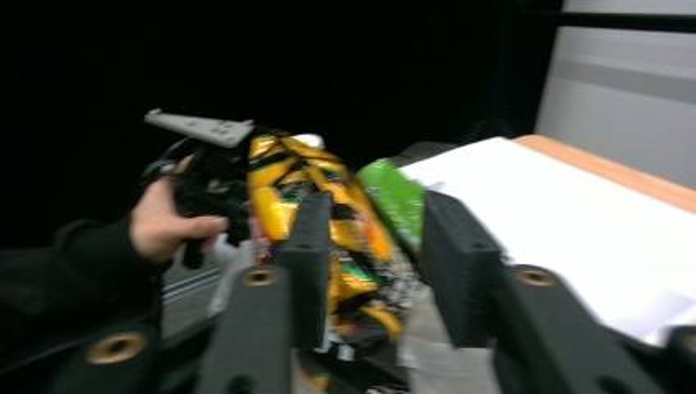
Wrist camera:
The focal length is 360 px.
Q1. How much distance separates the camera from the point at column 391, row 145?
A1. Approx. 1569 mm

Q2. Between the snack pack at column 353, row 238 and the point at column 501, row 38, how much farther out is the latter?
A2. Approx. 1185 mm

Q3. Give me the range from the camera to the point at column 455, row 238.
A3. Approx. 80 mm

Q4. Is the point at column 424, row 133 out past 700 mm from the camera? Return a boolean.
A4. True

Q5. camera distance: the point at column 371, row 289 less than the point at column 146, row 342? Return a boolean.
A5. False

Q6. So how far away from us is the point at column 473, row 279 in this picture?
A6. Approx. 74 mm

Q7. Say how far the snack pack at column 353, row 238 is from the point at column 501, row 38.
A7. Approx. 1463 mm

Q8. Using depth, how far is the point at column 371, row 289 from the point at column 146, row 342?
A8. Approx. 118 mm

